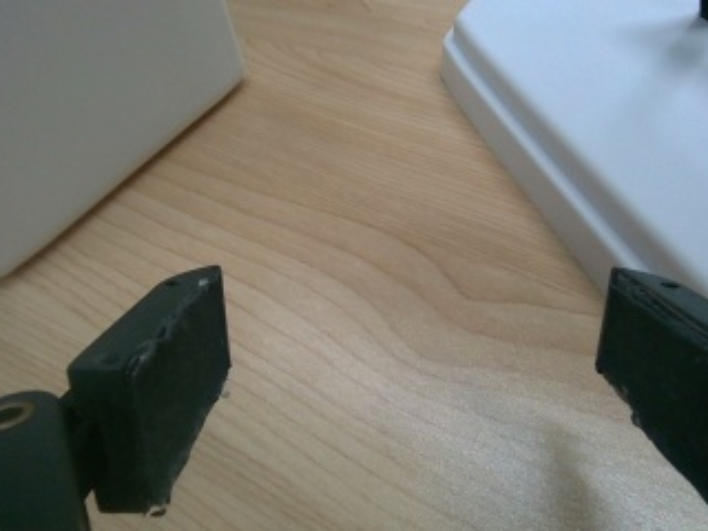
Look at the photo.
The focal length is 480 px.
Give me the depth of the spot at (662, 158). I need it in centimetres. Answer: That's 13.7 cm.
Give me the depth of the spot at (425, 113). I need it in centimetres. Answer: That's 21.3 cm.
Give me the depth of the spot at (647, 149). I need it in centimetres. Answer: That's 14.1 cm.
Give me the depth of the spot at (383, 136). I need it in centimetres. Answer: That's 20.8 cm.
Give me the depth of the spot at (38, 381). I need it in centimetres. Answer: That's 16.0 cm.
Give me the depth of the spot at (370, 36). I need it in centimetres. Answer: That's 26.3 cm.
